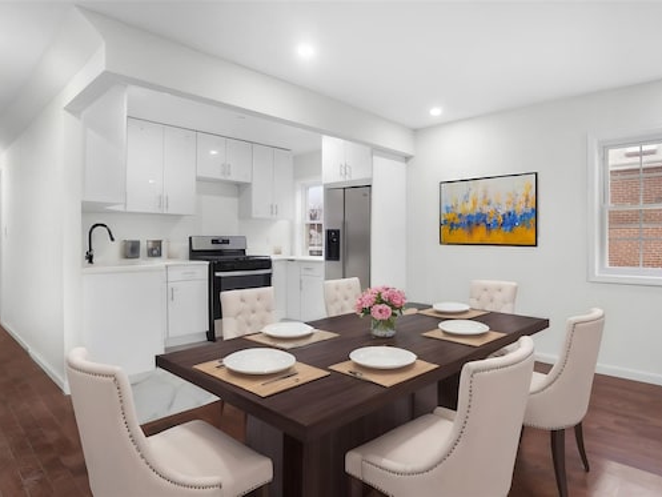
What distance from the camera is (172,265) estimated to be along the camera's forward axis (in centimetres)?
473

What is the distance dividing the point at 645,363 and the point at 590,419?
1.13 metres

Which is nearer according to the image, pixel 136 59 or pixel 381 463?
pixel 381 463

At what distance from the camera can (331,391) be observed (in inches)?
56.1

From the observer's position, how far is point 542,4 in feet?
7.38

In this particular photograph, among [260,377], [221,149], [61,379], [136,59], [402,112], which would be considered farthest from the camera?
[221,149]

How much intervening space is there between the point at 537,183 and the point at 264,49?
273cm

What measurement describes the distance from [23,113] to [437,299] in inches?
181

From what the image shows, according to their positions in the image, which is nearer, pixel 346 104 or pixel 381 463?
pixel 381 463

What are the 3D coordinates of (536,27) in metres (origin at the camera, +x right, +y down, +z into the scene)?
(1.27, -1.37, 2.49)

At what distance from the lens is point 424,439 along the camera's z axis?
1.56m

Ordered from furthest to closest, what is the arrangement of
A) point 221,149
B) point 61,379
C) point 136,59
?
point 221,149, point 61,379, point 136,59

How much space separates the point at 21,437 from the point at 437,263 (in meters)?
3.78

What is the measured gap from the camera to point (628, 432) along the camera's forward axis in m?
2.46

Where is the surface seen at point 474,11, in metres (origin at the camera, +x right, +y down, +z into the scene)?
(0.83, -1.37, 2.34)

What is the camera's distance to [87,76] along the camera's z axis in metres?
2.80

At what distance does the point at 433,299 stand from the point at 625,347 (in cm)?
190

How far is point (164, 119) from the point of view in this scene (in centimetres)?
483

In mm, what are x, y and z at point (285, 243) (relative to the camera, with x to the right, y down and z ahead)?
(-695, -84, 6644)

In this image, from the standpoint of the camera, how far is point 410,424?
167 centimetres

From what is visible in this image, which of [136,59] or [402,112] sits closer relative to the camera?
[136,59]

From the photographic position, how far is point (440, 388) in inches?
97.5

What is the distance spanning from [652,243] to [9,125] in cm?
653
